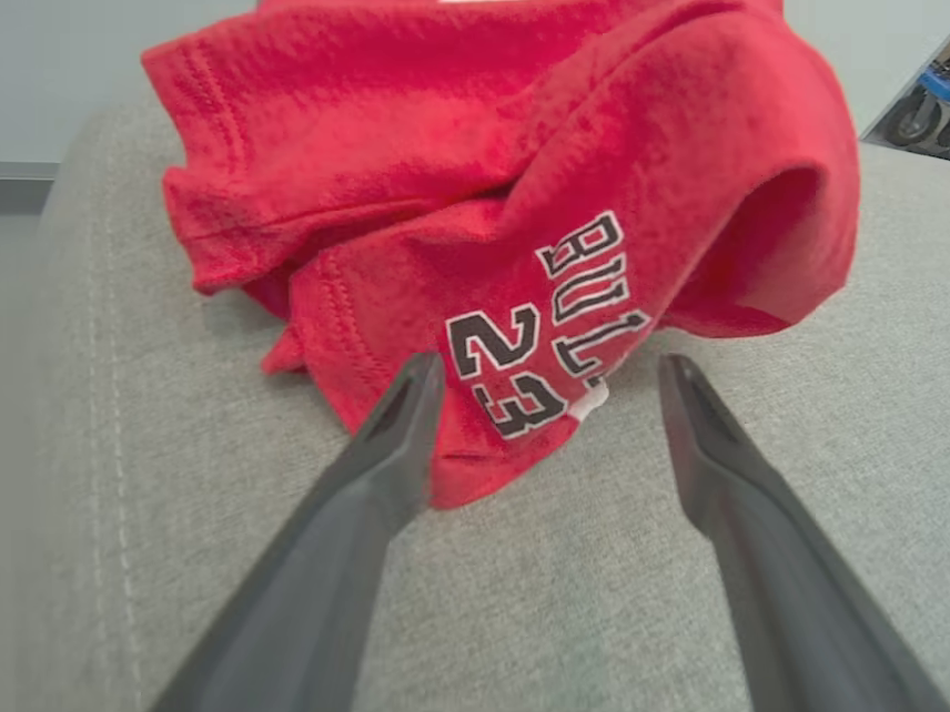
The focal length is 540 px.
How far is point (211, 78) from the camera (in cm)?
15.6
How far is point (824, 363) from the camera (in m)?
0.241
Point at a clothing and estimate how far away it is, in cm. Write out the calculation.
Position in the image: (494, 183)
Opposite edges: (257, 300), (809, 48)
Apparent size = sqrt((809 - 257)**2 + (300 - 48)**2) = 607 px
Actual size ~ 15.9 cm
Distance = focal length * actual size / apparent size = 540 * 15.9 / 607 = 14.1 cm
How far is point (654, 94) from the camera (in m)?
0.109
